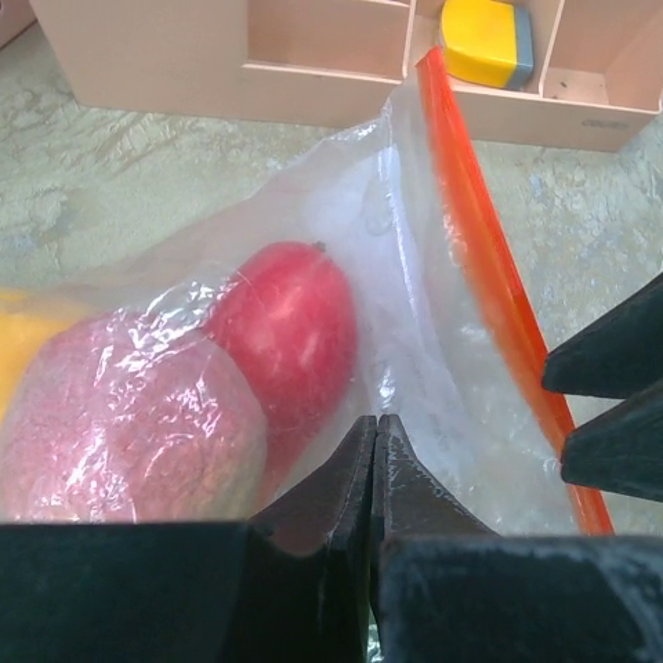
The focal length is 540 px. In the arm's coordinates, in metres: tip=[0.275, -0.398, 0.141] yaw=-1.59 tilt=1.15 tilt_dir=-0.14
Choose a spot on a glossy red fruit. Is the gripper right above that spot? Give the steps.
Glossy red fruit: pixel (285, 323)
Going straight down, the gripper lands at: (323, 460)
Gap right in the picture ≈ -0.026 m
Gap up in the picture ≈ 0.040 m
Picture right, in the arm's axes = (cos(yaw), sin(yaw)) = (cos(-1.59), sin(-1.59)) = (-0.019, -1.000)
Picture up, in the arm's axes = (-sin(yaw), cos(yaw)) = (1.000, -0.019)
Move = gap right * picture right + gap up * picture up = -0.026 * (-0.019, -1.000) + 0.040 * (1.000, -0.019) = (0.040, 0.025) m
Goal = tip + move = (0.275, -0.398) + (0.040, 0.025) = (0.315, -0.373) m
Distance to move = sqrt(0.040^2 + 0.025^2) = 0.047 m
Lined up (within 0.02 m)? 0.047 >= 0.02, so no
